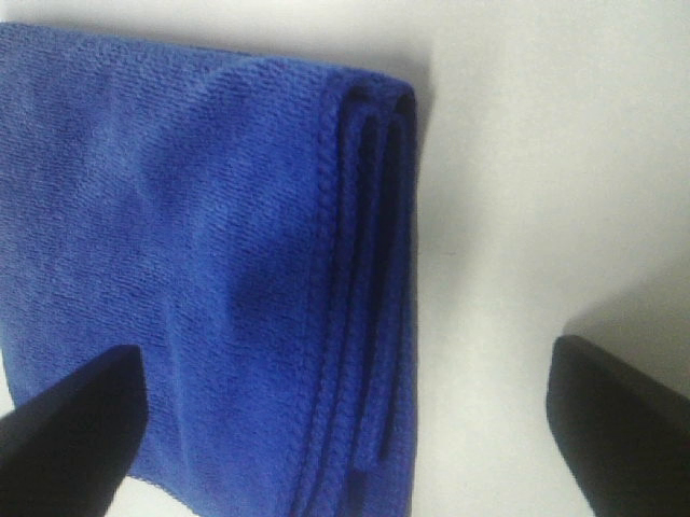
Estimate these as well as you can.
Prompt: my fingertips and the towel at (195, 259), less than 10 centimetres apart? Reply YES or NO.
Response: YES

